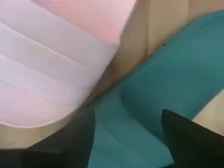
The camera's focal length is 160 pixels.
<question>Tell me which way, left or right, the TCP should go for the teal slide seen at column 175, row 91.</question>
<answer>right</answer>
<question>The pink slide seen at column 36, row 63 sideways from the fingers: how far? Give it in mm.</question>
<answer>67 mm left</answer>
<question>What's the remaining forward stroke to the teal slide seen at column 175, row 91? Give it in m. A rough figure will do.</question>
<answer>0.07 m</answer>
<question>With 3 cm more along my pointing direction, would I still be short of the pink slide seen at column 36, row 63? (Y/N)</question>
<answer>N</answer>
